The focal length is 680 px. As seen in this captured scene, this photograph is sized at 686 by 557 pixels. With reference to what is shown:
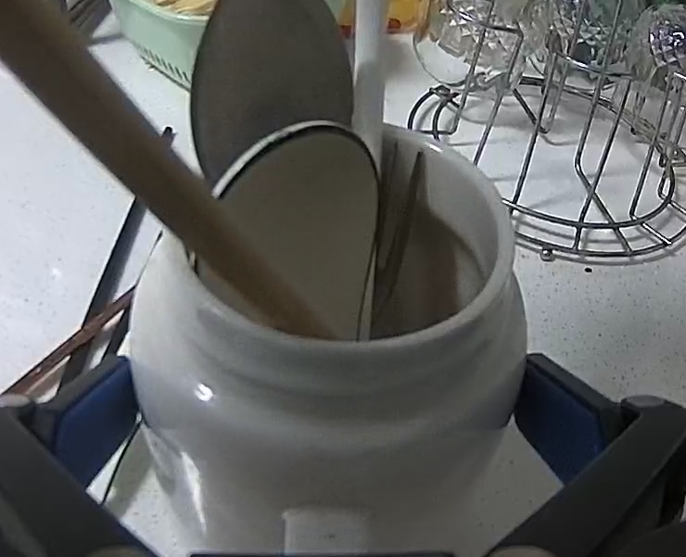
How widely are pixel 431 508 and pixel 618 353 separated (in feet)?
0.60

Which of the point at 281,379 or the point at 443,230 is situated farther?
the point at 443,230

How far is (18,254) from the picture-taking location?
284 mm

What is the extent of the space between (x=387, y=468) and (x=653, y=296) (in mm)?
236

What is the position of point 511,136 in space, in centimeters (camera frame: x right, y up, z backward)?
(9.6, 7.9, -37.8)

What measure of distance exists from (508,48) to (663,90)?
0.293 ft

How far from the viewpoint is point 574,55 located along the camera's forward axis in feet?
1.16

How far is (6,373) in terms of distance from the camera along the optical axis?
9.44 inches

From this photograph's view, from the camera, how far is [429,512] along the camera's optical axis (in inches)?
4.66

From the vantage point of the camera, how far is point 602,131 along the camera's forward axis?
38.9cm

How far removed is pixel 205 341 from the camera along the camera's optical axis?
0.332 feet

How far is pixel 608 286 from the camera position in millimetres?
299

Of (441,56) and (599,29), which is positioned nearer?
(599,29)

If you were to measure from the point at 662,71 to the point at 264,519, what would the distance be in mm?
316

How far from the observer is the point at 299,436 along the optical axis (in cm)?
10.2

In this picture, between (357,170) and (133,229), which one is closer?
(357,170)

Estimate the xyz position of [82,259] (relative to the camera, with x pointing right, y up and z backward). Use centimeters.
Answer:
(-11.4, 0.7, -28.6)

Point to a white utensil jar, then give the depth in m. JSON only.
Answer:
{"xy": [326, 398], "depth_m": 0.100}
